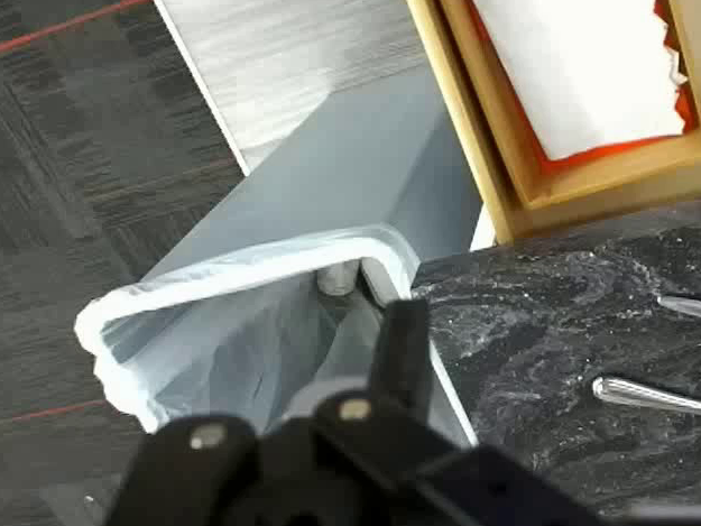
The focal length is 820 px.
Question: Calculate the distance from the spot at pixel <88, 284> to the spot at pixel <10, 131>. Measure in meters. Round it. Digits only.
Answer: 0.3

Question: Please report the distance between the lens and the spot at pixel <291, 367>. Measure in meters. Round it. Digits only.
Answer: 1.1

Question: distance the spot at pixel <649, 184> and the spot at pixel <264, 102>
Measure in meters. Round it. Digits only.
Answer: 1.0

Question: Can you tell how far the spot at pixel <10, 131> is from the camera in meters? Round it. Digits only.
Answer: 1.7

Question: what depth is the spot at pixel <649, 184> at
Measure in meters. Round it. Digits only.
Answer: 0.6

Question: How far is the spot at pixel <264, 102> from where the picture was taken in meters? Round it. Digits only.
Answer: 1.5

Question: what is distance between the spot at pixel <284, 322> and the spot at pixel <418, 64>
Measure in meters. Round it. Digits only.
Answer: 0.5

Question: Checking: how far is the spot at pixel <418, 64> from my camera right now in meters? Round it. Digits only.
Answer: 1.4

